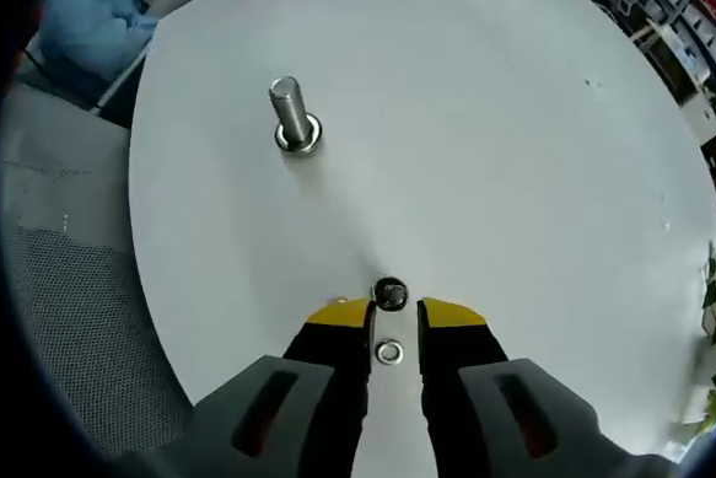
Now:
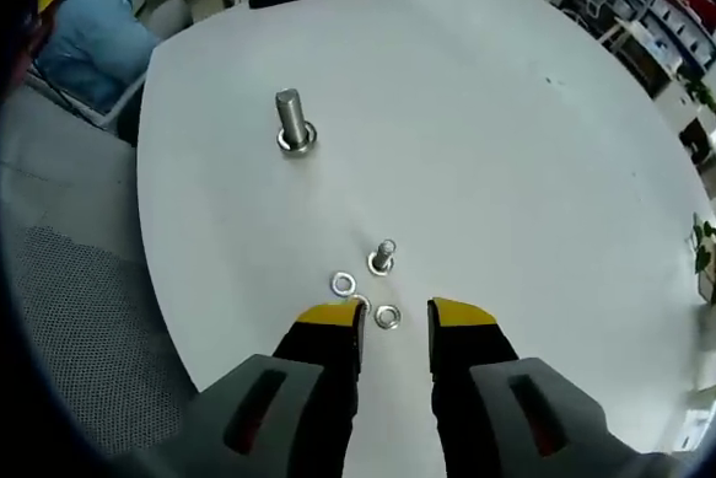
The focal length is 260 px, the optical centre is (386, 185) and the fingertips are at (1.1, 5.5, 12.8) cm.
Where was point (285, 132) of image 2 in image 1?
[284, 128]
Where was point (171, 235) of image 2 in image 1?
[162, 236]
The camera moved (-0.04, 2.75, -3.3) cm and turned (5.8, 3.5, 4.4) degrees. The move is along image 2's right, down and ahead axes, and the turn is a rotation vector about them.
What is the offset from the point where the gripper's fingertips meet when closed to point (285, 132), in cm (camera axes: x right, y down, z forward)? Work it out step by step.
Match in image 1: (284, 128)
Lens distortion: small
Without the rotation = (284, 128) rotated by (-5.8, -3.5, -4.4) degrees = (264, 163)
Disparity in y = 163 - 132 = 31 px
Pixels from centre = 163 - 185 = -22 px
Depth = (focal length * move down - pixels from centre * move ahead) / disparity = (260 * 2.75 - (-22) * (-3.3)) / 31 = (715 - 72.6) / 31 = 642.4 / 31 = 20.7 cm
Right of the camera ≈ -8.6 cm
Down from the camera ≈ -4.5 cm
Offset = (right, down, depth) - fingertips = (-8.6, -4.5, 20.7) - (1.1, 5.5, 12.8) = (-9.7, -10.0, 7.9) cm
Would closing now pinch that exact spot? no
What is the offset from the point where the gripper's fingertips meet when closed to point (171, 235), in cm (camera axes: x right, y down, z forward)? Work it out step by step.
Match in image 1: (162, 236)
Lens distortion: too large to triangulate
Depth ≈ 17.8 cm
Right of the camera ≈ -20.3 cm
Down from the camera ≈ 4.7 cm
Offset = (right, down, depth) - fingertips = (-20.3, 4.7, 17.8) - (1.1, 5.5, 12.8) = (-21.4, -0.8, 5.0) cm
Would closing now pinch that exact spot? no
